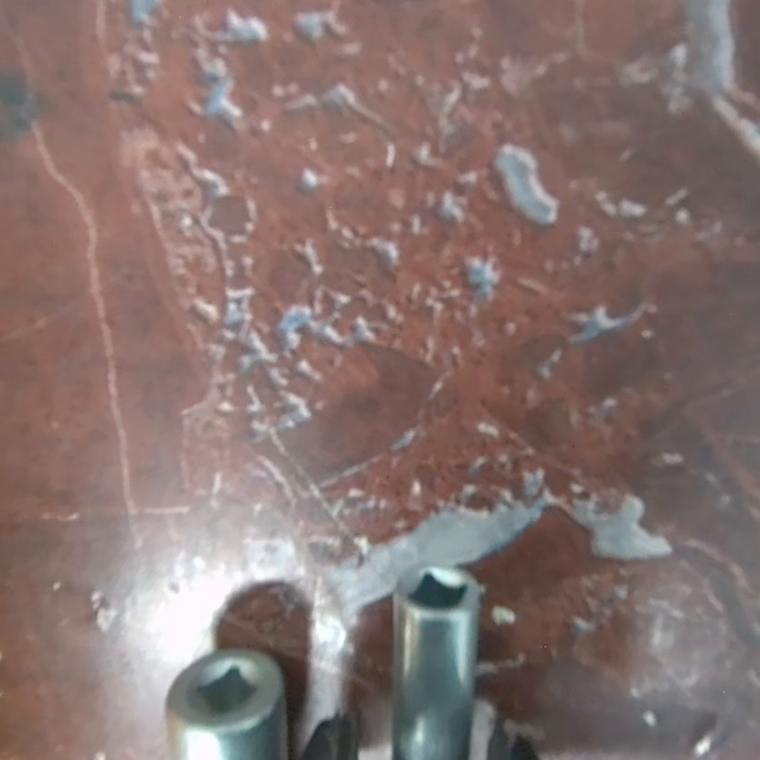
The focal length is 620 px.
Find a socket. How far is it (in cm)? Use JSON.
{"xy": [434, 734], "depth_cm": 8.8}
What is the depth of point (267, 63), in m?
0.077
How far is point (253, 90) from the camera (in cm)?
7.8
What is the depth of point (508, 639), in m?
0.095
